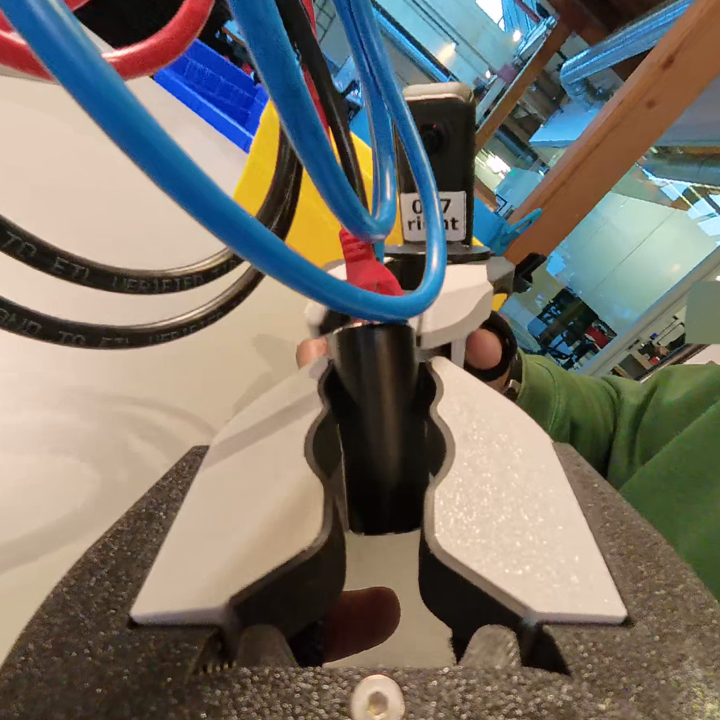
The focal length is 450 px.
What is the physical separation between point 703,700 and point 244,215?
0.285 feet

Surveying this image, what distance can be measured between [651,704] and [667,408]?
0.370 m

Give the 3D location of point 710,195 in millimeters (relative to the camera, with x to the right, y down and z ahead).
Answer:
(3205, -1471, 4129)

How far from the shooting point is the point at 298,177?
0.428 ft

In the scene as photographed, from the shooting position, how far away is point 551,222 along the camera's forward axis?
1.656m

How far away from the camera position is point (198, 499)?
3.13 inches

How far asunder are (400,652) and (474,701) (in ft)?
0.530

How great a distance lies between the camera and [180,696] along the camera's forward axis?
48 millimetres

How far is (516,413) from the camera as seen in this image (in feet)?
0.329

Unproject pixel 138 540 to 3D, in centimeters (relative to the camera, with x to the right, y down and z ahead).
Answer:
(-3.6, 3.0, 7.2)

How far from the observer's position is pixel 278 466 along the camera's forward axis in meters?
0.087

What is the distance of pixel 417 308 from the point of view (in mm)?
109

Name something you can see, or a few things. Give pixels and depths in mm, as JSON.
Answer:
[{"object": "switch", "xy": [378, 420], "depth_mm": 109}, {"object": "desk", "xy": [19, 444], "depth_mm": 158}]

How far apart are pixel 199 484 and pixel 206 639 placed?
0.099 ft

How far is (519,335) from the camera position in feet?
15.718
